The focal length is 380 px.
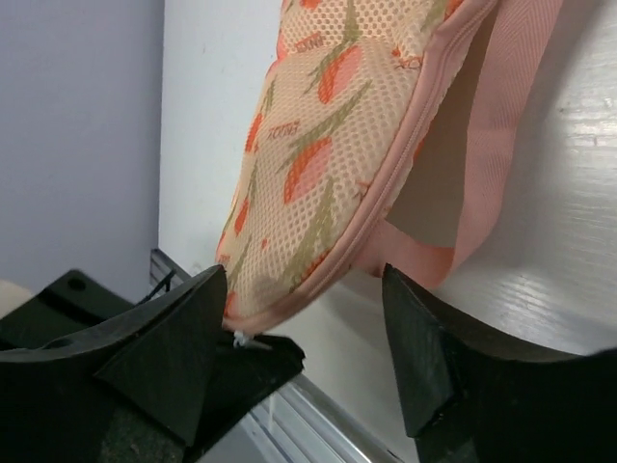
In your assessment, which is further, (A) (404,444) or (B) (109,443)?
(A) (404,444)

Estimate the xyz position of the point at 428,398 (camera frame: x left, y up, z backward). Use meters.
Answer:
(-0.027, -0.040, -0.089)

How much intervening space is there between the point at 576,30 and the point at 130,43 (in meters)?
0.725

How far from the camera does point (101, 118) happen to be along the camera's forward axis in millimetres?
661

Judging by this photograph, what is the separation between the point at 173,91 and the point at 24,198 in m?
0.301

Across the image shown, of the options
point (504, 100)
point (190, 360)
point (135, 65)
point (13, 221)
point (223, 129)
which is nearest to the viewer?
point (190, 360)

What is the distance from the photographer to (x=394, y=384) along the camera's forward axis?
224 mm

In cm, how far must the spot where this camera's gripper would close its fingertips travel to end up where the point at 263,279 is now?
1.5

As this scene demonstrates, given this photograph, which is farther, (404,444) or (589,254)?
(404,444)

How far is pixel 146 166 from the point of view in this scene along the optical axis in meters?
0.714

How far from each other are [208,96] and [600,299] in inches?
17.84

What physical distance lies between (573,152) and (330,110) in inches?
3.76

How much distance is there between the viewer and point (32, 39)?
0.592 metres

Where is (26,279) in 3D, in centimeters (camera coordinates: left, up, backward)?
(48.9, -8.4, -63.3)

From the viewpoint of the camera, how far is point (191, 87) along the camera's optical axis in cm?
53.1

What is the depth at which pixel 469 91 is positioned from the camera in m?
0.180

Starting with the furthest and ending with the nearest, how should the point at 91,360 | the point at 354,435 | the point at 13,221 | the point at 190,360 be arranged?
the point at 13,221 → the point at 354,435 → the point at 190,360 → the point at 91,360

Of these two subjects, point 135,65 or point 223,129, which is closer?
point 223,129

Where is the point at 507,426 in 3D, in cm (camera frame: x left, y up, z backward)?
(-2.9, -3.0, -5.7)

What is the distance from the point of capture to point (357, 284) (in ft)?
0.820

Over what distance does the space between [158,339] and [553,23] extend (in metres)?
0.177

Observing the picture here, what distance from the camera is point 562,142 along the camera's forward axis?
0.148m

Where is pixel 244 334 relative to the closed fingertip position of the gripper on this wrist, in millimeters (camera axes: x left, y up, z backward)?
(25, -26, -11)

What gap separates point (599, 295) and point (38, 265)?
0.767 meters

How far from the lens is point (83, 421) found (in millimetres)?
62

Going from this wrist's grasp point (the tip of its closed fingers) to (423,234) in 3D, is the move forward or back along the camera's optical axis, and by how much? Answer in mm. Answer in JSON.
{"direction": "forward", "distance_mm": 55}

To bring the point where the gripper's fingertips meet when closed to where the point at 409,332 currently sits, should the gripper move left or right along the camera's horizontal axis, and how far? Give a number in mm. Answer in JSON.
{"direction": "right", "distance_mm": 32}
